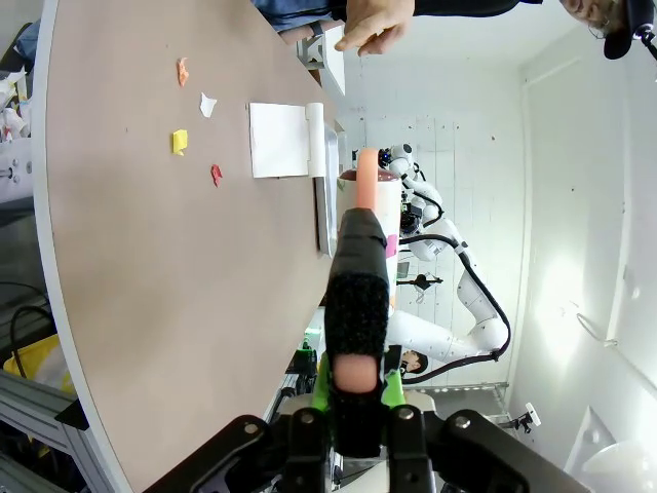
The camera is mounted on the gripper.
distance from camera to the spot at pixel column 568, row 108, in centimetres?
251
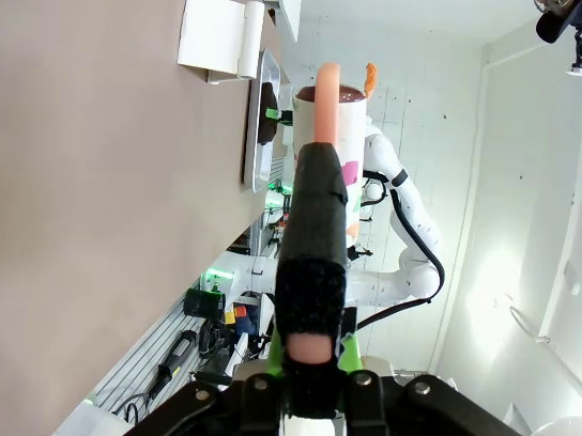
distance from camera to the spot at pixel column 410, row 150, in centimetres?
385
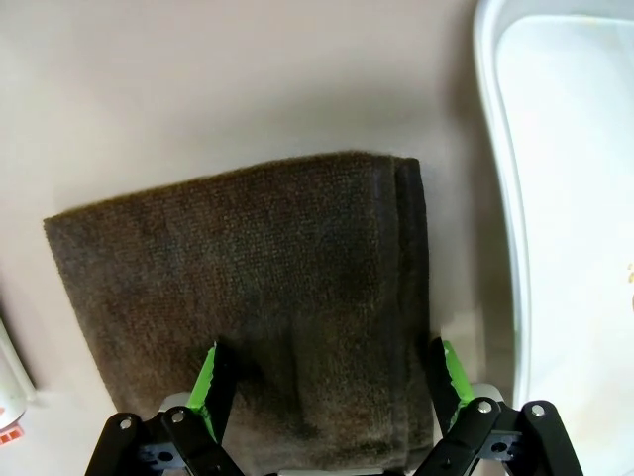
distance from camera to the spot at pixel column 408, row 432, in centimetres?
15
